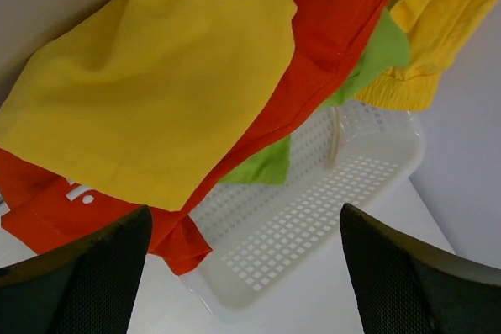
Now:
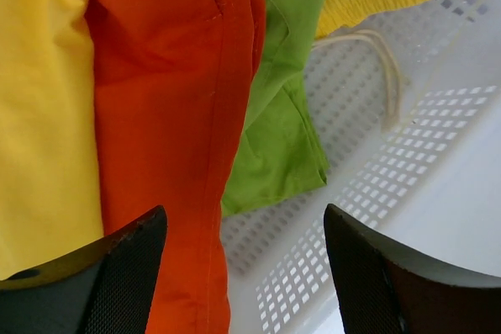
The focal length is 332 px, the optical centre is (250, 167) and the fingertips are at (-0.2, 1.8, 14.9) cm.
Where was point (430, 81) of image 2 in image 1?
[353, 148]
